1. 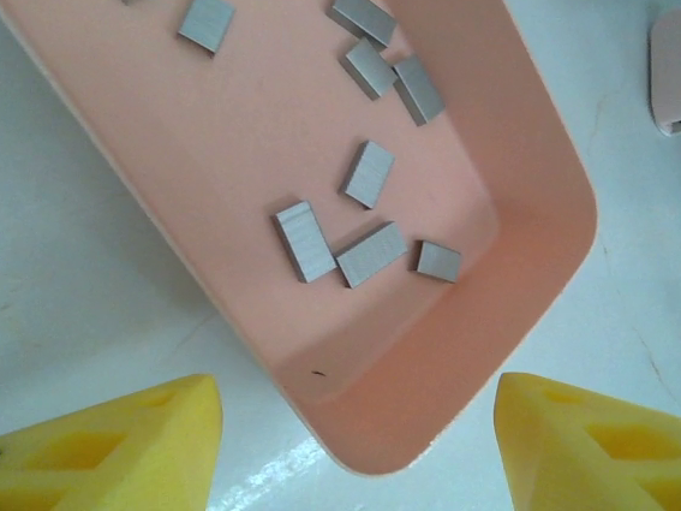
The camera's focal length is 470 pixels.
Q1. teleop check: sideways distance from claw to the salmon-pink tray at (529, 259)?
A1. The arm's lateral step to align the jaws with the salmon-pink tray at (529, 259) is 67 millimeters right.

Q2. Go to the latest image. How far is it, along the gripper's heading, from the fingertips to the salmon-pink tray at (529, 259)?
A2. The gripper's remaining advance to be level with the salmon-pink tray at (529, 259) is 89 millimeters.

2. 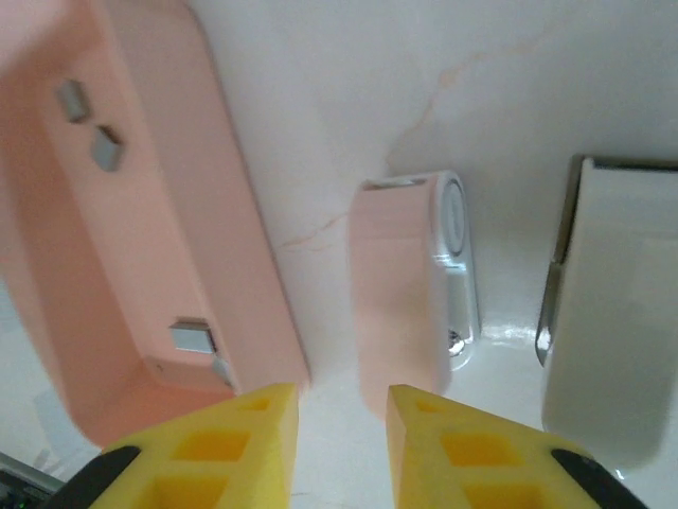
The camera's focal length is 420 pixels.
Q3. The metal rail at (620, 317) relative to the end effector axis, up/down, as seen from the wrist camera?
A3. Aligning the fingers with the metal rail at (620, 317), as seen in the wrist camera, takes a vertical move of 25 millimeters up.

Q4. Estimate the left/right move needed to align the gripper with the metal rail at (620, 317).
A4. The lateral shift required before the jaws line up with the metal rail at (620, 317) is 54 millimeters right.

